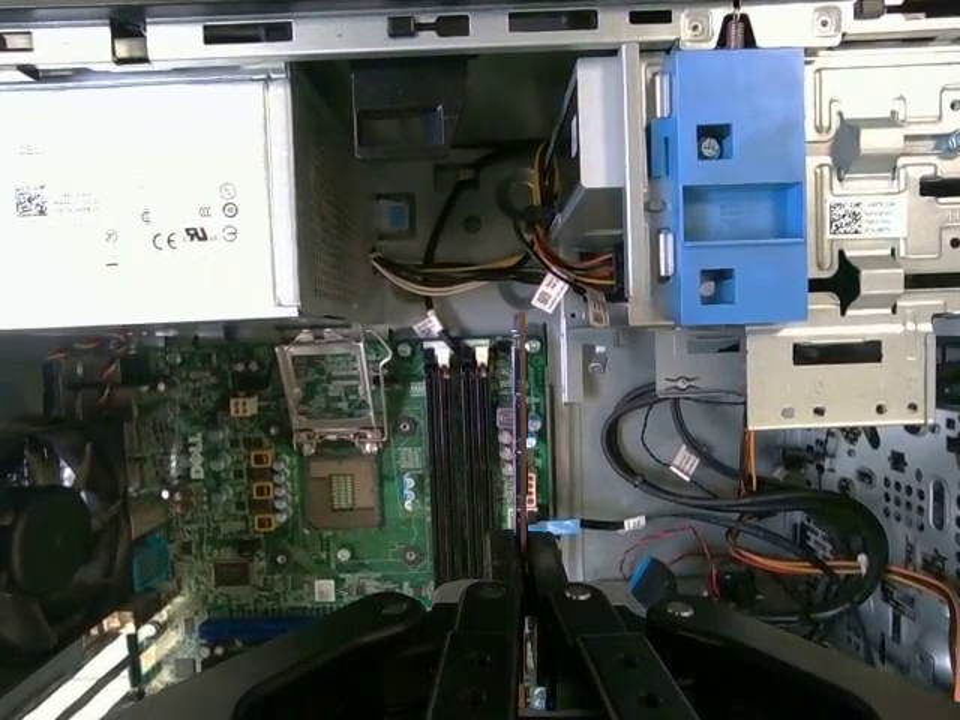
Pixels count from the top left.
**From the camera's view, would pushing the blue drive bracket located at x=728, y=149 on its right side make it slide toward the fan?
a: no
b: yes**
b: yes

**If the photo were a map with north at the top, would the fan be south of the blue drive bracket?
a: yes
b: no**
a: yes

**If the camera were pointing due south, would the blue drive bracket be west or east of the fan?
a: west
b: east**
a: west

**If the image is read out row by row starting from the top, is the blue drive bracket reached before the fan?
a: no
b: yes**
b: yes

